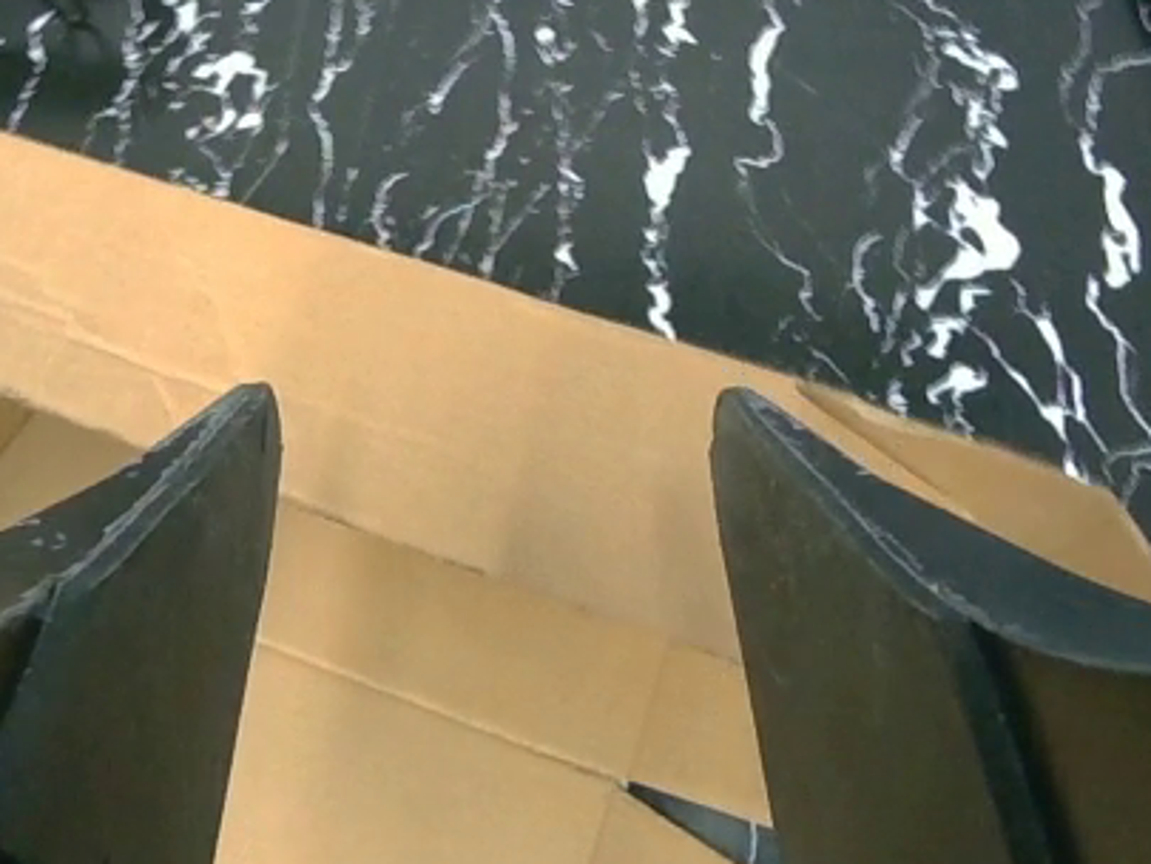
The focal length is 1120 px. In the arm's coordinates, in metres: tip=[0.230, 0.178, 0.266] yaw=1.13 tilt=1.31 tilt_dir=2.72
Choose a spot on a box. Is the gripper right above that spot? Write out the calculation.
Box: pixel (498, 643)
Going straight down, the gripper lands at: (534, 541)
Gap right in the picture ≈ -0.024 m
Gap up in the picture ≈ 0.001 m
Picture right, in the arm's axes = (cos(yaw), sin(yaw)) = (cos(1.13), sin(1.13)) = (0.427, 0.904)
Picture up, in the arm's axes = (-sin(yaw), cos(yaw)) = (-0.904, 0.427)
Move = gap right × picture right + gap up × picture up = -0.024 × (0.427, 0.904) + 0.001 × (-0.904, 0.427) = (-0.011, -0.021) m
New position = tip + move = (0.230, 0.178) + (-0.011, -0.021) = (0.219, 0.157) m
Distance to move = √((-0.011)² + (-0.021)²) = 0.024 m
Lined up (within 0.02 m)? 0.024 ≥ 0.02, so no
